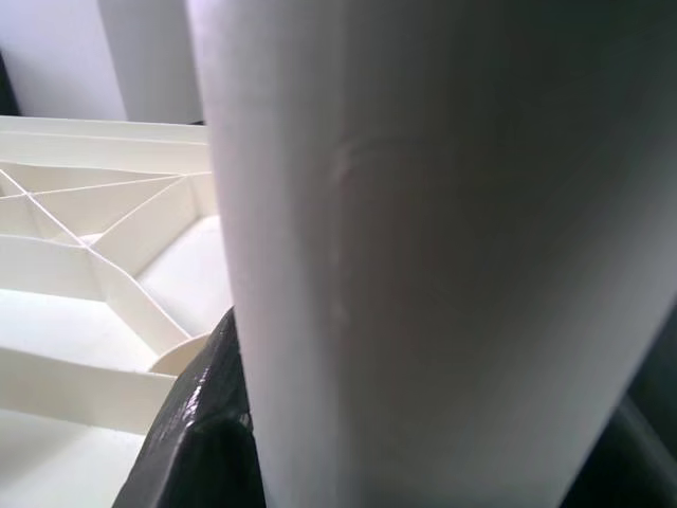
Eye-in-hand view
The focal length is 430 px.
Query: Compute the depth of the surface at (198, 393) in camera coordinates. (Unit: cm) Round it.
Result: About 6 cm from the camera.
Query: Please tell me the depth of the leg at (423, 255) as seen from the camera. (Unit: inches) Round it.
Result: Looks like 2 in.
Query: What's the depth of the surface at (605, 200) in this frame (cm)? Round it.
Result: Its depth is about 5 cm.
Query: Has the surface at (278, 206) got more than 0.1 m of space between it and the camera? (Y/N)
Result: N
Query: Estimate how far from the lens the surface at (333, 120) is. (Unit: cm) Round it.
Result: Depth: 4 cm.
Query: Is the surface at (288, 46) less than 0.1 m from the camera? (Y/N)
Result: Y
